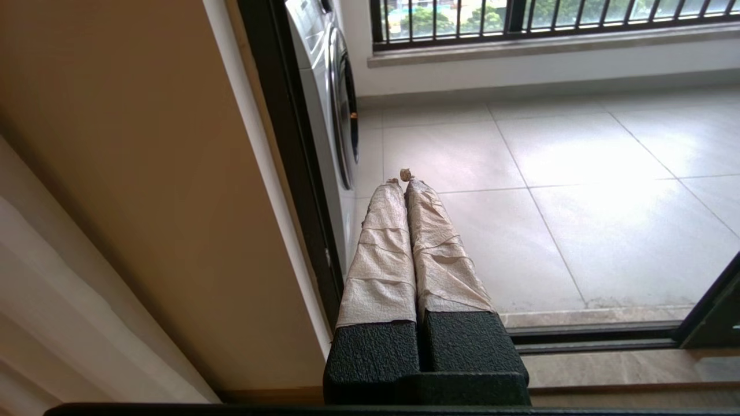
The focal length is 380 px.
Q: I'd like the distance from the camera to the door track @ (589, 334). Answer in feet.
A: 3.5 ft
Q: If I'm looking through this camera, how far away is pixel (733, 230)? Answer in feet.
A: 4.4 ft
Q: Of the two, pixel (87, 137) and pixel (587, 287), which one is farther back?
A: pixel (587, 287)
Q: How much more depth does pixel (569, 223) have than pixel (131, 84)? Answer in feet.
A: 3.3 ft
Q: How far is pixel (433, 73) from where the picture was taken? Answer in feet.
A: 7.0 ft
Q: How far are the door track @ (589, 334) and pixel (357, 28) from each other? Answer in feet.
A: 5.8 ft
